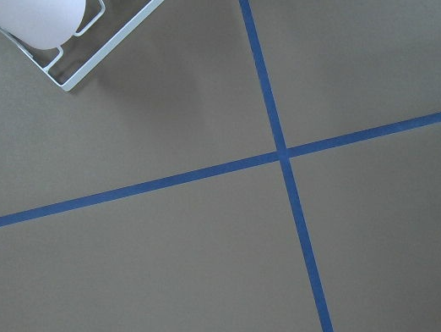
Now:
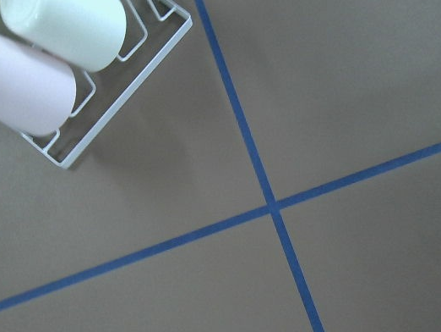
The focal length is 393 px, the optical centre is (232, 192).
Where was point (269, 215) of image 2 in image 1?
[278, 162]
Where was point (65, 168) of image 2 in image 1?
[66, 90]
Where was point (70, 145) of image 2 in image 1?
[73, 67]
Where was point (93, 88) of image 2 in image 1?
[102, 8]
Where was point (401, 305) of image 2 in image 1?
[401, 266]
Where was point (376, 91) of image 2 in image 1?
[404, 44]
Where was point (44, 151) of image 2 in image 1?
[44, 70]
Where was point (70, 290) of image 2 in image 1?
[64, 219]
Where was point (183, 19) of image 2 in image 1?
out of view
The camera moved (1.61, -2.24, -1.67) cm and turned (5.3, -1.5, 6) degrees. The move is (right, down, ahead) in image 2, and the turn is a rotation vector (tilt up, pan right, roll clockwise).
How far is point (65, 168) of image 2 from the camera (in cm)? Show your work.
Match in image 1: (66, 90)
Lens distortion: small
With the camera's turn undone = (66, 90) rotated by (-5.3, 1.5, -6) degrees = (73, 146)
Disparity in y = 146 - 168 = -22 px
Pixels from centre = 146 - 192 = -46 px
Depth = (focal length * move down - pixels from centre * move ahead) / disparity = (393 * (-2.24) - (-46) * (-1.67)) / (-22) = (-880.32 - 76.82) / (-22) = -957.14 / (-22) = 43.5 cm
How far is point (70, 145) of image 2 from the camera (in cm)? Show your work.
Match in image 1: (73, 67)
Lens distortion: small
With the camera's turn undone = (73, 67) rotated by (-5.3, 1.5, -6) degrees = (78, 123)
Disparity in y = 123 - 145 = -22 px
Pixels from centre = 123 - 192 = -69 px
Depth = (focal length * move down - pixels from centre * move ahead) / disparity = (393 * (-2.24) - (-69) * (-1.67)) / (-22) = (-880.32 - 115.23) / (-22) = -995.55 / (-22) = 45.3 cm
